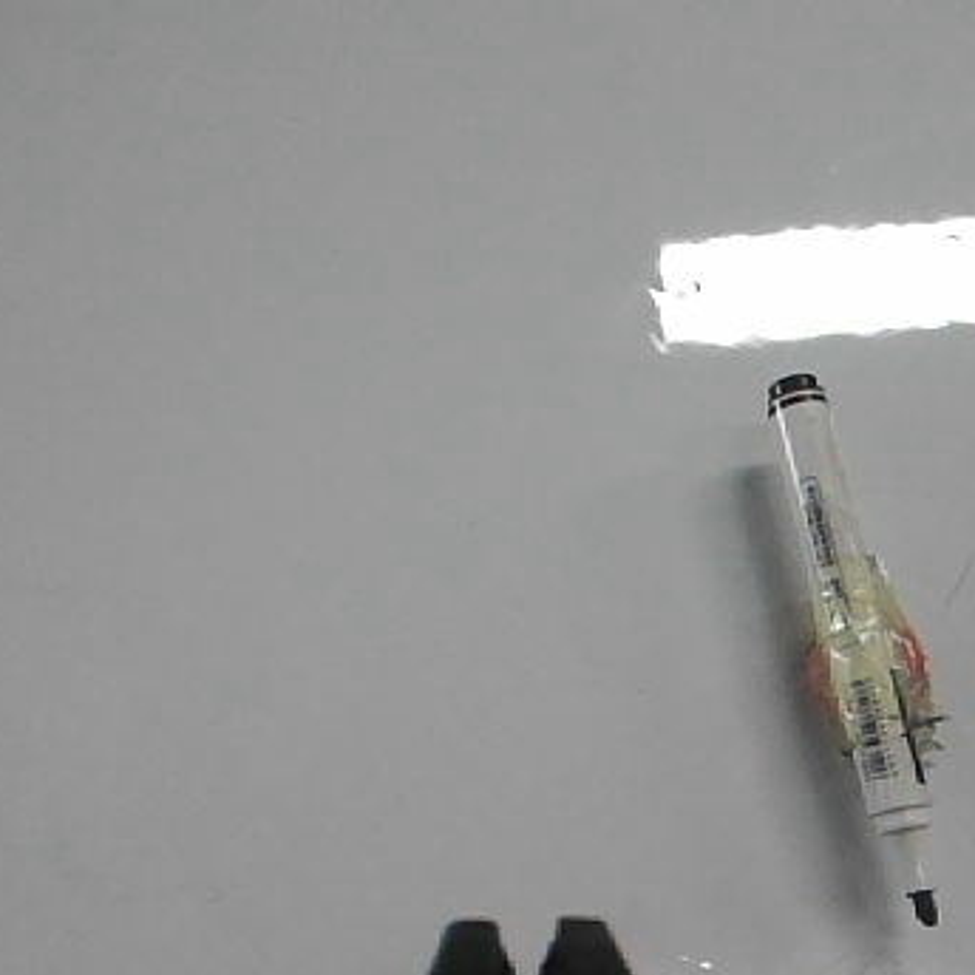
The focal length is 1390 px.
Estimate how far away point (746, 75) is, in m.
0.420
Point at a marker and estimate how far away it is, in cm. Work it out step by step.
Pixel: (880, 692)
Endpoints: (807, 375), (932, 925)
Span in the image = √((932 − 807)² + (925 − 375)²) = 564 px
True span ≈ 13.6 cm
Depth = focal length × true span ÷ span in the image = 1390 × 13.6 ÷ 564 = 33.5 cm
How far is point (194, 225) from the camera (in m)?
0.403
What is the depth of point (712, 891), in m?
0.335
